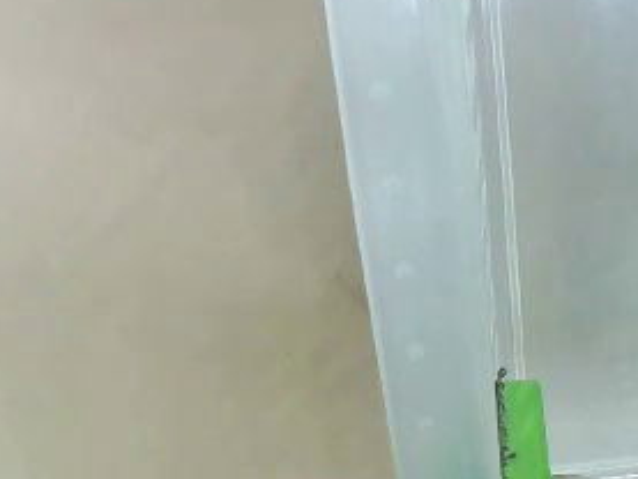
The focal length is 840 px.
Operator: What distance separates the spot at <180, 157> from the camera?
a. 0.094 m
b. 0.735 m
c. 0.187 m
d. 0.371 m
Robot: c
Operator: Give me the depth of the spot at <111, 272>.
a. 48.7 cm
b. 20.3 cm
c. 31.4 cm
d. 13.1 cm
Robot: b
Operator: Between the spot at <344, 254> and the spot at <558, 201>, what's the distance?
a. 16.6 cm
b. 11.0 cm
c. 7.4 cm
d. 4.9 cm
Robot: d
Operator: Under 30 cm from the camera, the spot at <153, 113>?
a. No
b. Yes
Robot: b
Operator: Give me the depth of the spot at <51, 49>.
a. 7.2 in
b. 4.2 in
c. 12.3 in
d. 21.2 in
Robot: a
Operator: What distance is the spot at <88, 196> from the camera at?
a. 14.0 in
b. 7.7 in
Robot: b
